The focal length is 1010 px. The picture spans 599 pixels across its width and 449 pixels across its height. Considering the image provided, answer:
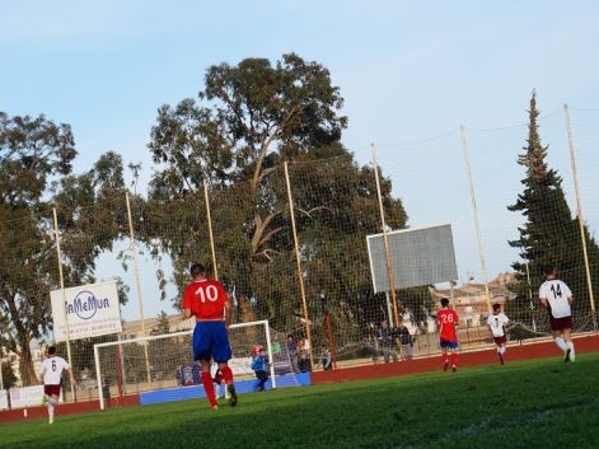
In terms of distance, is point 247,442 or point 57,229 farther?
point 57,229

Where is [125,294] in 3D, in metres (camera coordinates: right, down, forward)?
(-7.86, 3.15, 45.68)

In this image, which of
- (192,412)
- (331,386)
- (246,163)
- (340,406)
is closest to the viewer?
(340,406)

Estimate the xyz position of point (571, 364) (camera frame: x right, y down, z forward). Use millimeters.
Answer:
(4459, 2291, 16561)

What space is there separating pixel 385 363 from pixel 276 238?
9.76m

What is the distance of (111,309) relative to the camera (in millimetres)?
35513

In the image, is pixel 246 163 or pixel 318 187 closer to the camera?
pixel 318 187

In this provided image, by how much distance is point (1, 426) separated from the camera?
77.9 ft

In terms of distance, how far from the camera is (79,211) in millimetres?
39089

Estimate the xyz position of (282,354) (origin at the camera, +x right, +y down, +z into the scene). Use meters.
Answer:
(-0.54, 4.23, 33.02)

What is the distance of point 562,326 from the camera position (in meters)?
19.4

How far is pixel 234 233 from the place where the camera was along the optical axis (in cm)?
3812

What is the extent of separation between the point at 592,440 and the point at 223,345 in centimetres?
926

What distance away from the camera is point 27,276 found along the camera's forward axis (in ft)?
139

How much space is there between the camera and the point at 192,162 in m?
50.6

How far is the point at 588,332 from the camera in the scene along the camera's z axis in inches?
1162

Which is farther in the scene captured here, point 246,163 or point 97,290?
point 246,163

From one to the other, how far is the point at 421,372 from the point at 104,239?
1445 centimetres

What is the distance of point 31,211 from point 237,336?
2318cm

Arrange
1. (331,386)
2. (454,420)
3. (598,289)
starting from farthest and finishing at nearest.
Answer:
(598,289), (331,386), (454,420)

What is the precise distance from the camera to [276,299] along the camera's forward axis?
37846 millimetres

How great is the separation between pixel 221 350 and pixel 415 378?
28.9ft

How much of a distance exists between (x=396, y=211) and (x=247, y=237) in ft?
21.0
